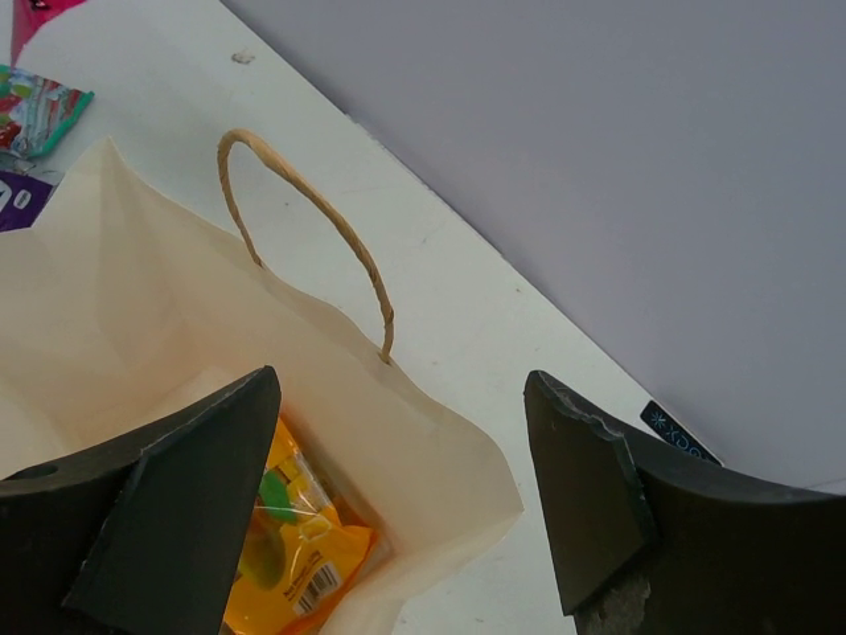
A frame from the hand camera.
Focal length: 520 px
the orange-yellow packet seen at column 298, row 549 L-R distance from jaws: 9cm to the left
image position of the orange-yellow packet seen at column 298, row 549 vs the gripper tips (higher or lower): lower
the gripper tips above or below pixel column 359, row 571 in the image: above
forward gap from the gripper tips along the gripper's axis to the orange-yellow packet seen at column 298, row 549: 4cm
